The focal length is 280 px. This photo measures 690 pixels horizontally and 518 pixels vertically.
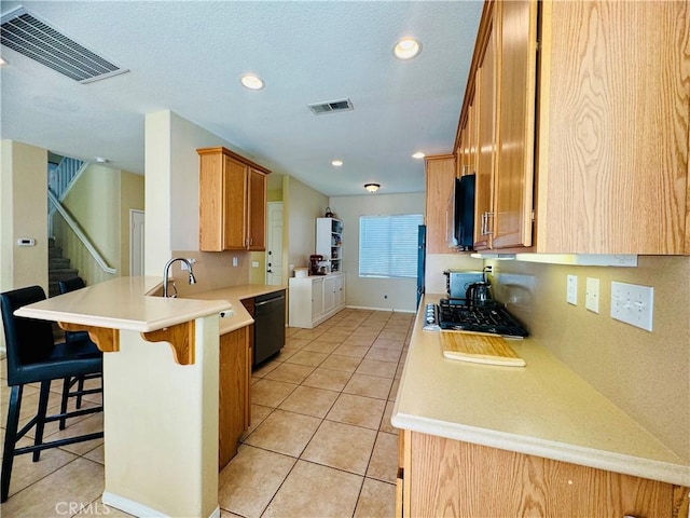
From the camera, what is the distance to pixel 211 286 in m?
3.15

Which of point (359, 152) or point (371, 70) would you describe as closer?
point (371, 70)

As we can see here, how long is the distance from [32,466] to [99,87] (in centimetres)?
270

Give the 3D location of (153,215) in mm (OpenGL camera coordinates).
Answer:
(-1798, 410, -2619)

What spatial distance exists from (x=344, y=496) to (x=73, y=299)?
5.71ft

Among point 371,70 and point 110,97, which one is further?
point 110,97

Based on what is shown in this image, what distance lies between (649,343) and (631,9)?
31.2 inches

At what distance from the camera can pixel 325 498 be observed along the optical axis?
1.52 metres

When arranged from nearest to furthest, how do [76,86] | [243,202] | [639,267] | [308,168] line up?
[639,267] < [76,86] < [243,202] < [308,168]

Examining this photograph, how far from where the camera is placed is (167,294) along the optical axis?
212 centimetres

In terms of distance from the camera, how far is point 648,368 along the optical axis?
0.71 meters

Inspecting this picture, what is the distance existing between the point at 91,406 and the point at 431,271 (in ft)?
11.2

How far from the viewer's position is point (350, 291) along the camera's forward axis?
6.57 m

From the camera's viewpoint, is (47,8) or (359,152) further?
(359,152)

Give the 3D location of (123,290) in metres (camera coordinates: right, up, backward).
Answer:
(-1.36, -0.20, -1.71)

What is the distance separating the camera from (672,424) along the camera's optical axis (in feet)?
2.10

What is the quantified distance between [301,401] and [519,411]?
2.06 metres

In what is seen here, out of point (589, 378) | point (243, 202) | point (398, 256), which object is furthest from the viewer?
point (398, 256)

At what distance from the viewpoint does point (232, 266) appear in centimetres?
350

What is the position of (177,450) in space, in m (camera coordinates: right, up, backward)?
(-0.78, -0.88, -1.29)

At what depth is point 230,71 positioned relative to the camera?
2.01m

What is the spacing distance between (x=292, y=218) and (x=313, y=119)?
2457mm

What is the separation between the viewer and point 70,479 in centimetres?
161
